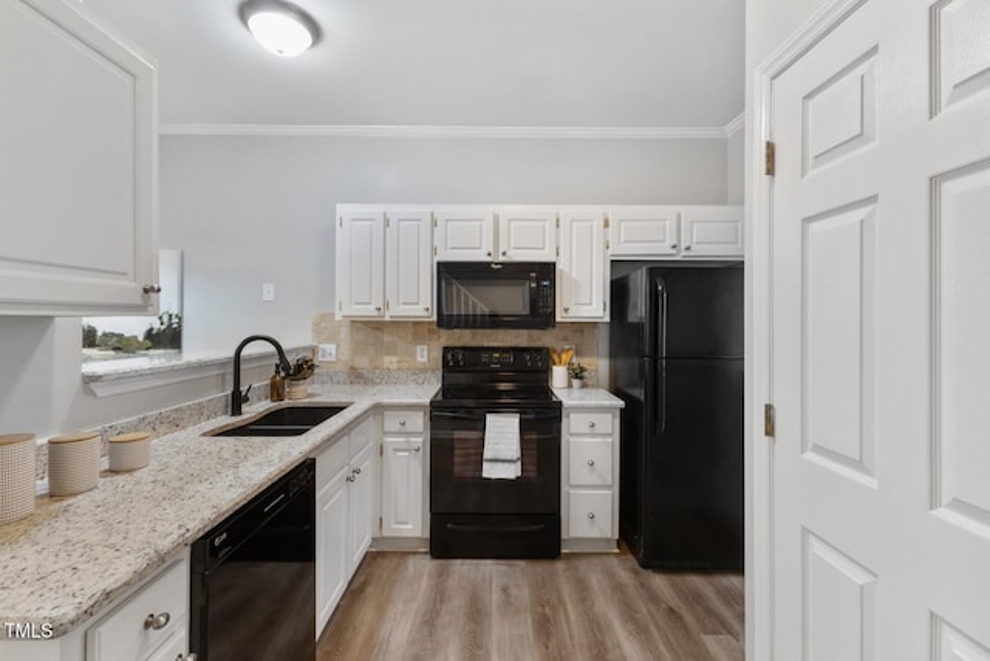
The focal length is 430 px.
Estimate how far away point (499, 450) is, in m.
2.365
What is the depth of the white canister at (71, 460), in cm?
107.6
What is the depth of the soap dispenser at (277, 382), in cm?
231.2
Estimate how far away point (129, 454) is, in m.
1.244
